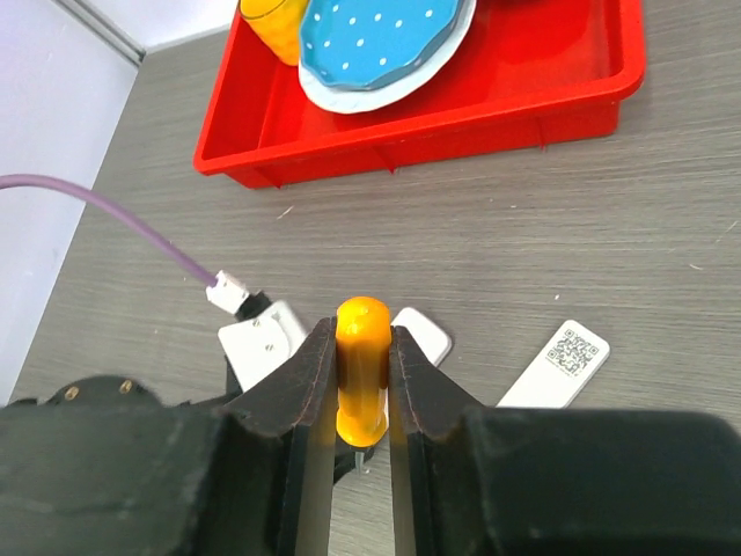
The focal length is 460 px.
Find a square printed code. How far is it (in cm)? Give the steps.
Position in the image: (558, 361)
Edges: (559, 368), (584, 338)
Apparent size = sqrt((584 - 559)**2 + (368 - 338)**2) = 39 px
Real size ~ 2.7 cm
Depth = focal length * real size / apparent size = 460 * 2.7 / 39 = 31.8 cm
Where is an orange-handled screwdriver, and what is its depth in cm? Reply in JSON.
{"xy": [362, 394], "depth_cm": 13.4}
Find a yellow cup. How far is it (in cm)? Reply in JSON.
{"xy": [272, 23], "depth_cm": 51.8}
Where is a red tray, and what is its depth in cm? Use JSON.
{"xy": [441, 133], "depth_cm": 37.4}
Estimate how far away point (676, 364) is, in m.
0.307
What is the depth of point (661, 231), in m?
0.337
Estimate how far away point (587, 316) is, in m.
0.341
